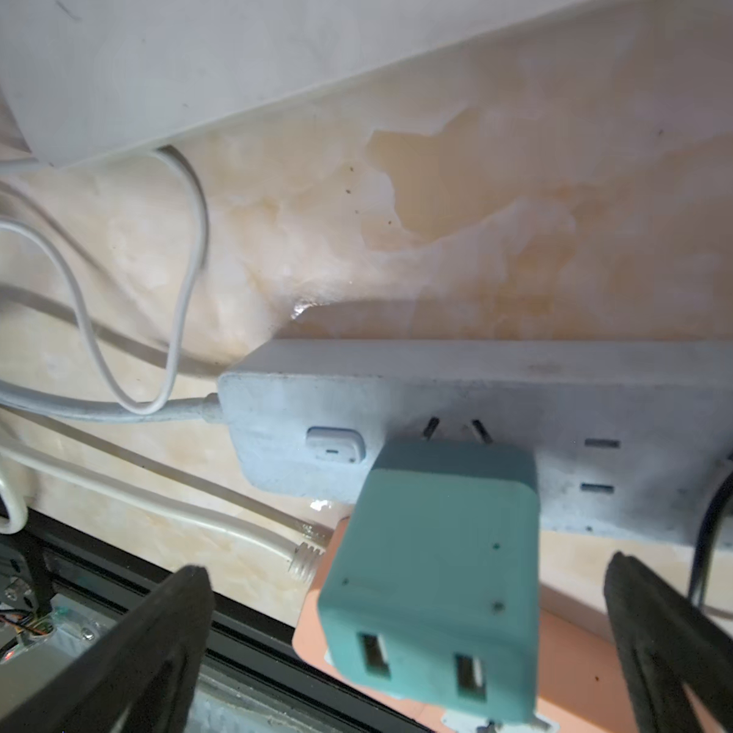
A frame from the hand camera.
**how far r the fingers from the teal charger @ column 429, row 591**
About 2.4 cm from the teal charger @ column 429, row 591.

